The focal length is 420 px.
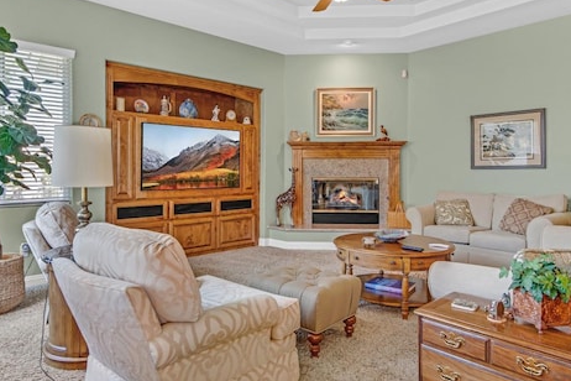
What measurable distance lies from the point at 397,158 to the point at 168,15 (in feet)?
13.4

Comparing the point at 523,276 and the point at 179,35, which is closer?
the point at 523,276

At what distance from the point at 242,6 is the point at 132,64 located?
63.0 inches

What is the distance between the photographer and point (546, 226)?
14.8ft

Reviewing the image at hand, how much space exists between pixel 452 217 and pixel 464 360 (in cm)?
407

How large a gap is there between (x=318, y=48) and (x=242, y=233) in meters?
3.22

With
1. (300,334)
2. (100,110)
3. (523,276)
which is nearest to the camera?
(523,276)

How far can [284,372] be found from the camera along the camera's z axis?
2412 millimetres

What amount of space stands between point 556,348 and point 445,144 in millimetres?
5326

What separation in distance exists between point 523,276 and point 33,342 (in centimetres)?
326

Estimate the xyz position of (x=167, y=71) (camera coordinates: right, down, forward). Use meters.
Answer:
(-1.61, -1.63, 5.62)

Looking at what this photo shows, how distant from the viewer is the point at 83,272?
6.77 ft

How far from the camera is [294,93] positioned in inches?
276

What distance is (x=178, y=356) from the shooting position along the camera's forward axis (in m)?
1.84

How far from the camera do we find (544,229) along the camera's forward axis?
4.48 meters

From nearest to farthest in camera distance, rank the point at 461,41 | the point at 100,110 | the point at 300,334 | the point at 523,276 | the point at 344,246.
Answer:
the point at 523,276
the point at 300,334
the point at 344,246
the point at 100,110
the point at 461,41

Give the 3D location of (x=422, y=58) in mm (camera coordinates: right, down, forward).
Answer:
(2222, -2145, 6676)

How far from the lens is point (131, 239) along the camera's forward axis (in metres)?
1.93

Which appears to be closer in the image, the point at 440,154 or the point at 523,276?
the point at 523,276

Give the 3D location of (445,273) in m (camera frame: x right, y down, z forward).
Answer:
(0.89, 0.46, 2.35)

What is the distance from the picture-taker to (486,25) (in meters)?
5.60

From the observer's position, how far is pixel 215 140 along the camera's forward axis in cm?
636

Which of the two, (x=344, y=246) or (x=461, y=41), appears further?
(x=461, y=41)
